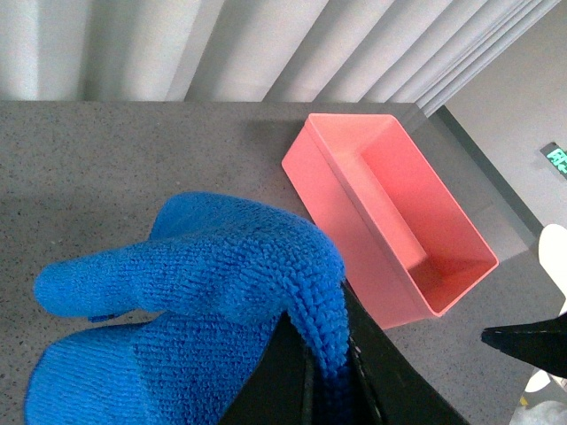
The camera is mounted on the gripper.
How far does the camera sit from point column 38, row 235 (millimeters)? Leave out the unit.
339
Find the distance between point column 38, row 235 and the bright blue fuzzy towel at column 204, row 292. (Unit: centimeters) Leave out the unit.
33.0
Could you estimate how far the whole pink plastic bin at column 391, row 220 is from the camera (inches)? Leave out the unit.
26.4
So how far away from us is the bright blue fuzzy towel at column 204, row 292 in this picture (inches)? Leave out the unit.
3.5
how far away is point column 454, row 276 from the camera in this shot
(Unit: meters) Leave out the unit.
0.629
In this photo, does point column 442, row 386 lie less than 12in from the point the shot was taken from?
no
